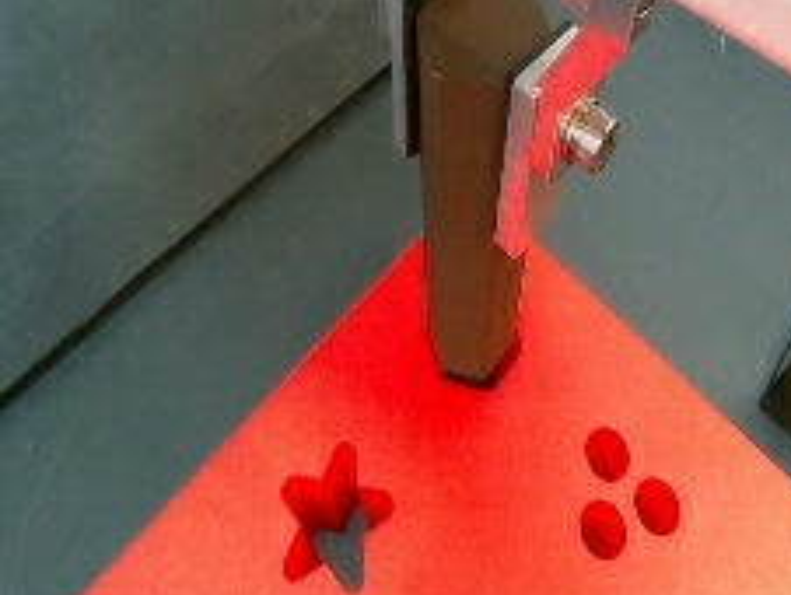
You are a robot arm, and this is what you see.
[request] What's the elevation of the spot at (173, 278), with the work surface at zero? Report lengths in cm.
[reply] approximately 0.0 centimeters
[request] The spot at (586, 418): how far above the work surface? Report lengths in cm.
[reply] approximately 4.9 centimeters
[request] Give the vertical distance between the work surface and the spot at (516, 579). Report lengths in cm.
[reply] approximately 4.9 centimeters
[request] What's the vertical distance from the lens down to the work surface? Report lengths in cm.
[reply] approximately 23.0 centimeters
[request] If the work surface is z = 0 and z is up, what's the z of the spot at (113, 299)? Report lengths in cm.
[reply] approximately 0.0 centimeters
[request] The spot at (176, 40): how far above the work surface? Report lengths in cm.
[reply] approximately 5.6 centimeters
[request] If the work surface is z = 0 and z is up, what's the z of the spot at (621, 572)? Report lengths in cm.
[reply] approximately 4.9 centimeters
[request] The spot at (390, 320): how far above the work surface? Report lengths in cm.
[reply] approximately 4.9 centimeters
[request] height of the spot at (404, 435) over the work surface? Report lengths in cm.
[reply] approximately 4.9 centimeters
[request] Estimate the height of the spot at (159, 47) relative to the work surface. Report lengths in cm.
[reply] approximately 5.7 centimeters
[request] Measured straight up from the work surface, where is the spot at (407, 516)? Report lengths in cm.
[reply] approximately 4.9 centimeters
